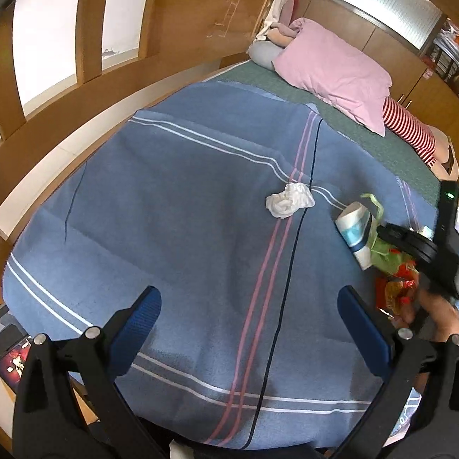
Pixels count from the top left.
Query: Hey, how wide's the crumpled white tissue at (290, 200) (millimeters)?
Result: Approx. 34 millimeters.
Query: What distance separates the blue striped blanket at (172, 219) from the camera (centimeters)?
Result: Approx. 24.1 centimeters.
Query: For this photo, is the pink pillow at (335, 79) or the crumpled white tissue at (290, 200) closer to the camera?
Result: The crumpled white tissue.
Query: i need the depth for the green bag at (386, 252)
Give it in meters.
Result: Approx. 0.261 meters.
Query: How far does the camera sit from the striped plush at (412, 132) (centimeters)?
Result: Approx. 75.2 centimeters.
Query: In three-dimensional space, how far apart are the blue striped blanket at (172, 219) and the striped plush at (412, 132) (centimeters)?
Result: Approx. 111.6 centimeters.
